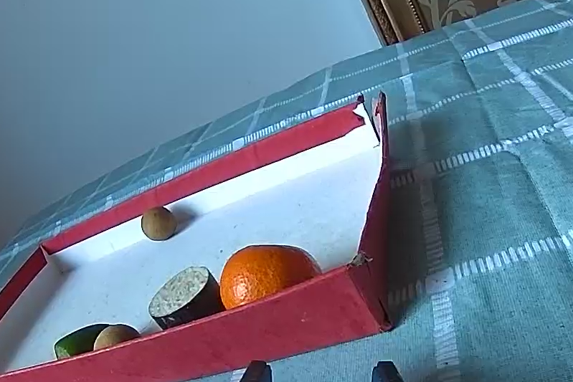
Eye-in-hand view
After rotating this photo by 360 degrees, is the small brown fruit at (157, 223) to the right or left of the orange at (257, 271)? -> Left
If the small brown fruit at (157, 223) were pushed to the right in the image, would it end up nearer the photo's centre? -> Yes
